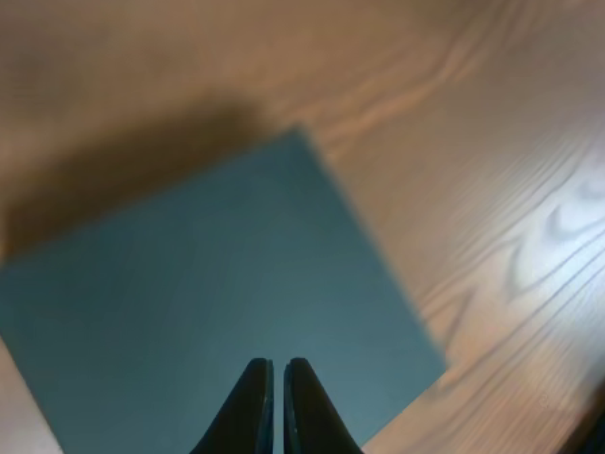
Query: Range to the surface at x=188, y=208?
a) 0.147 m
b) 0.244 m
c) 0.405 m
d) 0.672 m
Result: b) 0.244 m
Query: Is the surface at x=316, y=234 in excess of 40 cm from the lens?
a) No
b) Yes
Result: a) No
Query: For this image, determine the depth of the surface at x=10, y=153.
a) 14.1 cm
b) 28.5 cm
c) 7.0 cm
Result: b) 28.5 cm
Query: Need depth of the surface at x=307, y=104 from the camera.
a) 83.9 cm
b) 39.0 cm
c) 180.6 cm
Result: b) 39.0 cm
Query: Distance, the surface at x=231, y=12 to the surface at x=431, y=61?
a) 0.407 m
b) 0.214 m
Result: b) 0.214 m
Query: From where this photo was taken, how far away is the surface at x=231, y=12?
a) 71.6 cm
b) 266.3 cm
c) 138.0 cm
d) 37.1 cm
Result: d) 37.1 cm
